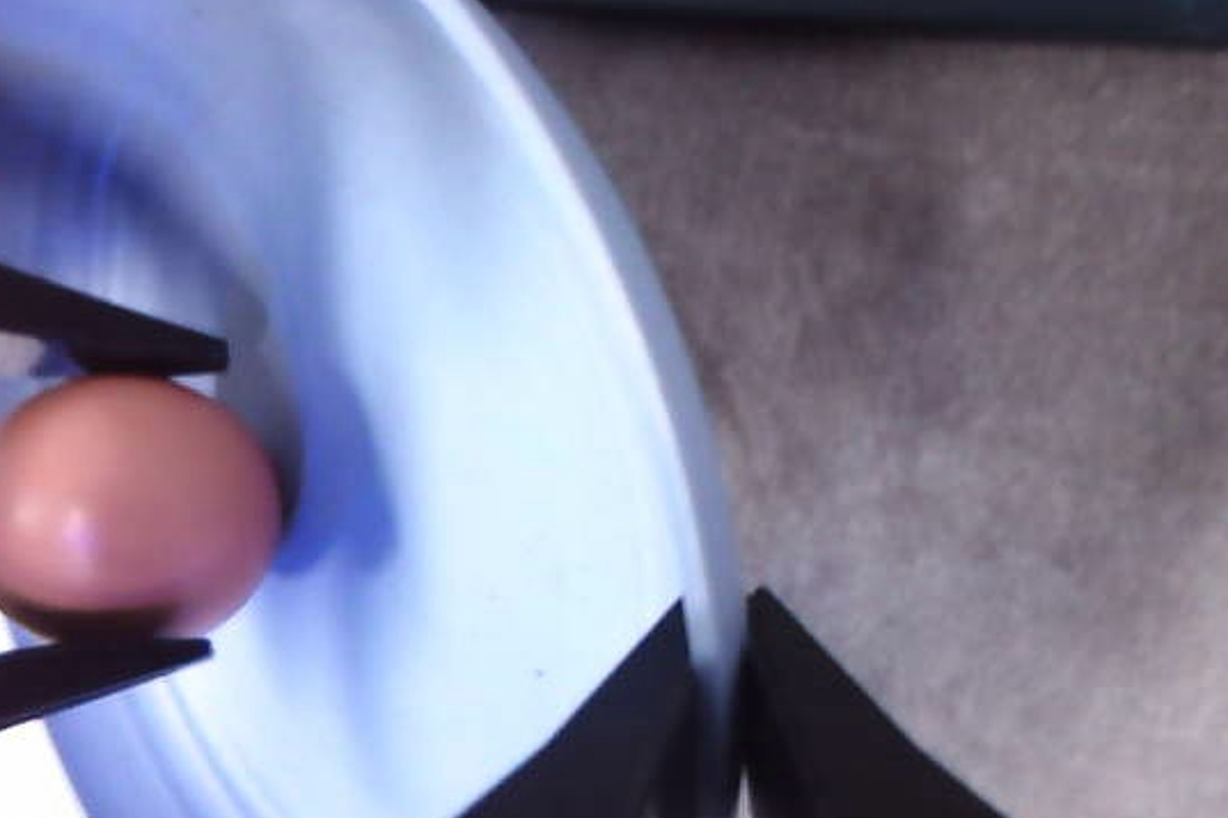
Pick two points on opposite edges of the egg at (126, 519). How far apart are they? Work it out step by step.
Physical size ≈ 4.2 cm
Endpoints: (126, 376), (126, 633)
Size in the image = 633 - 376 = 257 px
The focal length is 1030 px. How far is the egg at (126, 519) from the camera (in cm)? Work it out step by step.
Distance from the camera = focal length * physical size / size in the image = 1030 * 4.2 / 257 = 16.8 cm
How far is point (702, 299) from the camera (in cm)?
24.6
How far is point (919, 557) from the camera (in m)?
0.213
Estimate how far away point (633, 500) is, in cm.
13.1
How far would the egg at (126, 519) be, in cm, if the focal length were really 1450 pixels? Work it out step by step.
Distance from the camera = focal length * physical size / size in the image = 1450 * 4.2 / 257 = 23.7 cm
